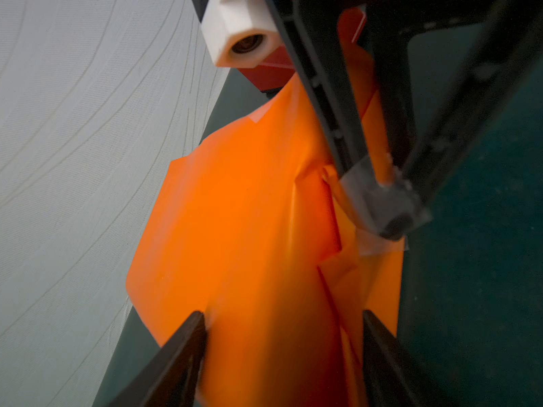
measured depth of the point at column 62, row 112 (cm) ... 35.3
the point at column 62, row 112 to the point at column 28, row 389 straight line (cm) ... 37.9
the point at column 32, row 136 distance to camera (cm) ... 33.4
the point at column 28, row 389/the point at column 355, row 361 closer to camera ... point at column 355, row 361
